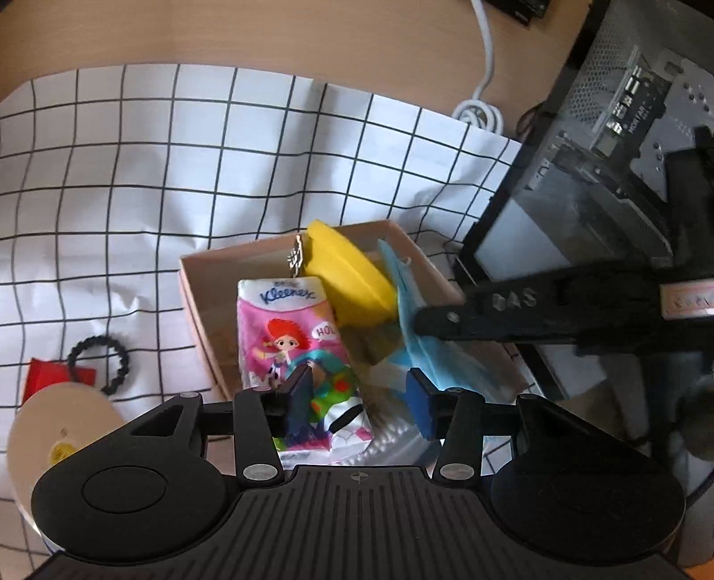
The spot at pixel (329, 87) lies at roughly 10.8 inches from the camera.
The camera sees the spot at pixel (102, 376) at a depth of 7.4 inches.
The spot at pixel (189, 416) is at a depth of 3.1 inches.
The depth at the spot at pixel (369, 544) is 1.7 inches.
The depth of the spot at pixel (614, 170) is 8.9 inches.
The depth of the spot at pixel (230, 568) is 1.4 inches.
The range from the camera to the spot at pixel (287, 209) is 12.0 inches.
